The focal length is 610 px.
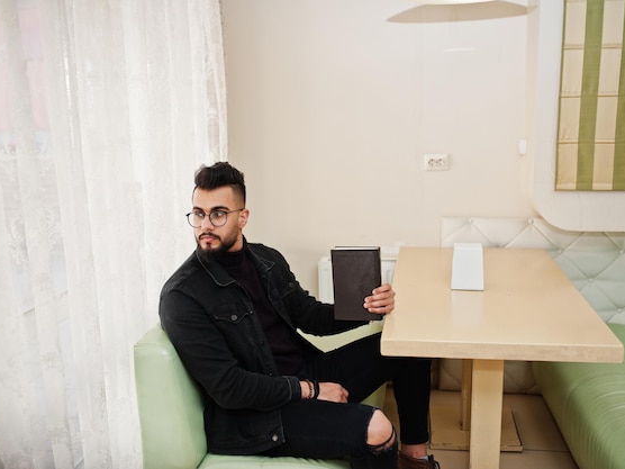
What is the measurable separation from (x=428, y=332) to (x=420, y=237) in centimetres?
131

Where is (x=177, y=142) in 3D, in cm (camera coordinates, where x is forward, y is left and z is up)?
(234, 52, 35)

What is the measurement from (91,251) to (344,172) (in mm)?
1507

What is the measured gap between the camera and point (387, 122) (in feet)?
9.68

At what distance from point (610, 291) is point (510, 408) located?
716 mm

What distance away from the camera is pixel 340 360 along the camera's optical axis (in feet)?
7.08

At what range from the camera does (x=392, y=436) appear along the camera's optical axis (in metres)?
1.72

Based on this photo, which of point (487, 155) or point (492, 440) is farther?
point (487, 155)

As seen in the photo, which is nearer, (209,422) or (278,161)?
(209,422)

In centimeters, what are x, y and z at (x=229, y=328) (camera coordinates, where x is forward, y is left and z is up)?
(182, 25, -28)

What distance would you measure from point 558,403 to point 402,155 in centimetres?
130

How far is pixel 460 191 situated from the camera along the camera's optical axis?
9.70ft

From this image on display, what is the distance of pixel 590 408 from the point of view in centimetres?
213

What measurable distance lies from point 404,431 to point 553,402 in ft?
2.66

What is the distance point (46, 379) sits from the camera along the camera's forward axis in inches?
67.0

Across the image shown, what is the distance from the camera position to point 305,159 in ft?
10.0

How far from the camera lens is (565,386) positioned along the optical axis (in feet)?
7.83

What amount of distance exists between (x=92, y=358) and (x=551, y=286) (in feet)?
5.21

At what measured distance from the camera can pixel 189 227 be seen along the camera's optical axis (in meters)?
2.46

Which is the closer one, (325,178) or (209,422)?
(209,422)

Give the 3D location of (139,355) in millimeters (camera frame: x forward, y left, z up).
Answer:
(1671, 470, -330)
